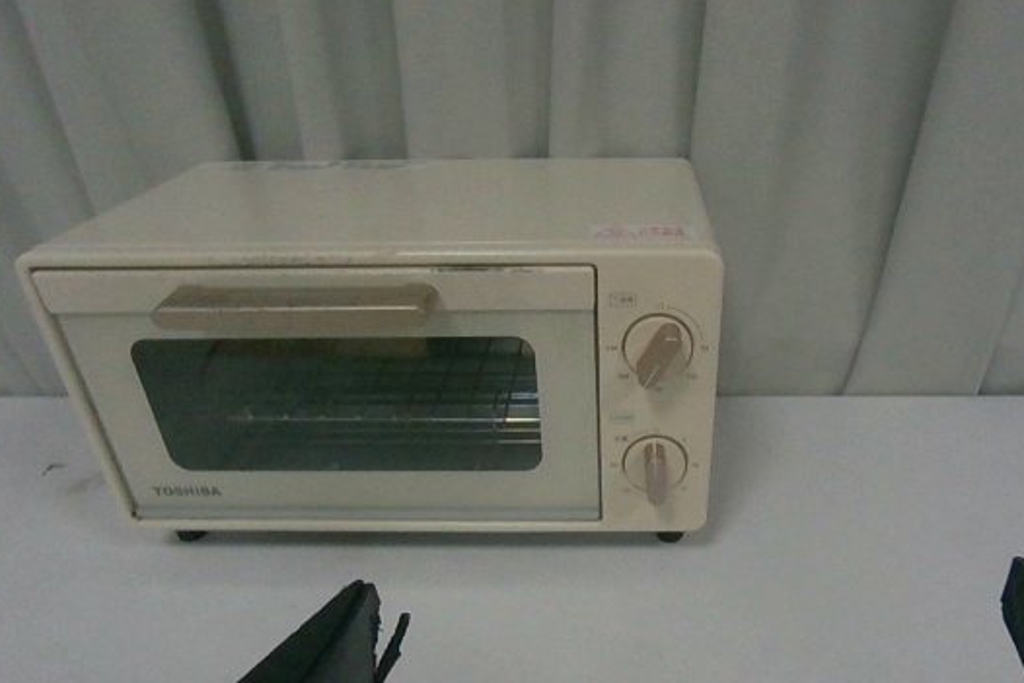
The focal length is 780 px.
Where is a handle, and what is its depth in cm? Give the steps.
Position in the image: (271, 310)
Edge pixels: (152, 312), (431, 309)
Size in pixels = sqrt((431 - 152)**2 + (312 - 309)**2) = 279 px
Actual size ~ 13.7 cm
Depth = focal length * actual size / size in pixels = 780 * 13.7 / 279 = 38.3 cm
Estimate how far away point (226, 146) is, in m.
0.54
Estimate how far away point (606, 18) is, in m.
0.48
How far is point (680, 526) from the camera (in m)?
0.46
